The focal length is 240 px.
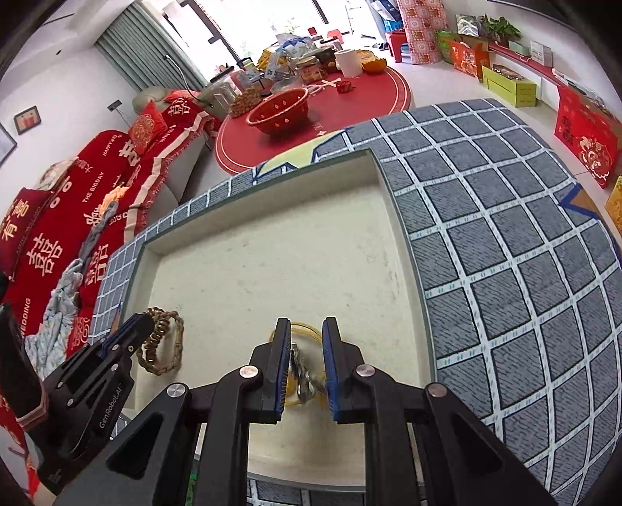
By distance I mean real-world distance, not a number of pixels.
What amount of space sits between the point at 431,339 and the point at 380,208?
11.3 centimetres

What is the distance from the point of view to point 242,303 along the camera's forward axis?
0.185m

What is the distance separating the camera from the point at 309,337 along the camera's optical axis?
0.148 metres

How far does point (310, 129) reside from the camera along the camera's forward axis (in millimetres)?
514

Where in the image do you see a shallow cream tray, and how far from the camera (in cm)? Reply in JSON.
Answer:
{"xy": [383, 183], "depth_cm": 15.2}

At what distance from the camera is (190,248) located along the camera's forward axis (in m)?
0.257

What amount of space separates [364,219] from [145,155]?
1.793m

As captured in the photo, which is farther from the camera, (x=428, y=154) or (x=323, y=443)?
(x=428, y=154)

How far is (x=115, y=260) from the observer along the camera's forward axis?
38.9cm

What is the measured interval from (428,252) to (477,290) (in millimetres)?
42

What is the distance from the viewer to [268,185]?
0.196 m

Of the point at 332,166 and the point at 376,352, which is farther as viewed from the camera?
the point at 332,166

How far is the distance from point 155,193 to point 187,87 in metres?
2.173

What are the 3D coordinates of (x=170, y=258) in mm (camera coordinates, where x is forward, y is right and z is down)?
(269, -170, -10)

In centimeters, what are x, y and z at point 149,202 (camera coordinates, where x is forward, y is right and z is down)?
(101.7, -80.3, -33.1)

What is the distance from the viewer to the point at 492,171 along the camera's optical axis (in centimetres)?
14.4

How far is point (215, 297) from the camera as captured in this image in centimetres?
20.2

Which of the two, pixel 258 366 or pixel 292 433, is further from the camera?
pixel 292 433

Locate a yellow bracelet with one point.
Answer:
(307, 331)
